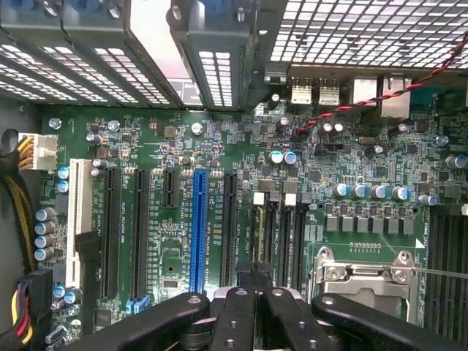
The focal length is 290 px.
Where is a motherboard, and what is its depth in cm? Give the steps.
Position in the image: (176, 197)
Edge pixels: (38, 225), (428, 210)
Apparent size = sqrt((428 - 38)^2 + (225 - 210)^2) = 390 px
True size: about 27.1 cm
Depth = focal length * true size / apparent size = 290 * 27.1 / 390 = 20.2 cm
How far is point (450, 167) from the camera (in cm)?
19.9
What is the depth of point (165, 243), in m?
0.20
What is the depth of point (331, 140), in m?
0.20
